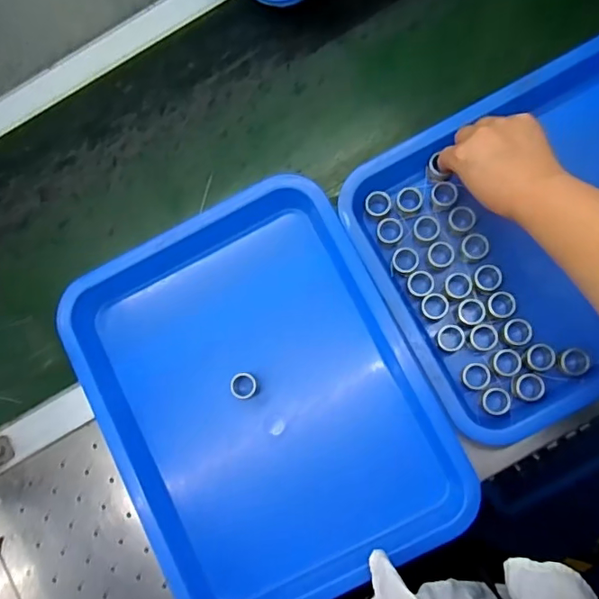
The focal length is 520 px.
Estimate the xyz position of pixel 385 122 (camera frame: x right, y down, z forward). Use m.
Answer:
(0.093, -0.186, 0.568)

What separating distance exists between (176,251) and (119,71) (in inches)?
9.17

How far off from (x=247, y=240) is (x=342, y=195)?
0.109m

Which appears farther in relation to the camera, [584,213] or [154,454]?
[154,454]

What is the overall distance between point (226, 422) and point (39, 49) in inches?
18.93

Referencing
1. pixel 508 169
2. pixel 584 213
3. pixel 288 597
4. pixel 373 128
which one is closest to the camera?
pixel 584 213

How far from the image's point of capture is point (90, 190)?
23.04 inches

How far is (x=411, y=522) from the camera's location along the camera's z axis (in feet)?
1.530

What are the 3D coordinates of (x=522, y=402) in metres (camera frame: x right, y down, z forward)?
(0.209, 0.098, 0.468)

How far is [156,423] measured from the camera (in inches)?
20.34

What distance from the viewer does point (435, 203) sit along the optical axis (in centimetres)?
52.1

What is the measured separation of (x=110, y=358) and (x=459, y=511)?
364mm

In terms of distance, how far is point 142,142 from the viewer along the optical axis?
594 mm

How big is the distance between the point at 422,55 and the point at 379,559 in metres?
0.507

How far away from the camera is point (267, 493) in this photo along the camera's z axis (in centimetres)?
51.4

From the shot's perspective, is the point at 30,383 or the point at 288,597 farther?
the point at 30,383

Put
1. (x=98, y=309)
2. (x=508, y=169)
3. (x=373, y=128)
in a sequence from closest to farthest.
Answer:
(x=508, y=169) → (x=98, y=309) → (x=373, y=128)

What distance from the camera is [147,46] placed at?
61.5 centimetres

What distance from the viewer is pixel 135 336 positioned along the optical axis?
1.713 ft

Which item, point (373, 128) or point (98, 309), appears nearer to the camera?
point (98, 309)

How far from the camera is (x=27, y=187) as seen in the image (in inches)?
23.32

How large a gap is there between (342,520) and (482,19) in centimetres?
54.5

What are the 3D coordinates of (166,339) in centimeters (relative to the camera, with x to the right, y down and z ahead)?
(-13.6, 4.3, 53.2)
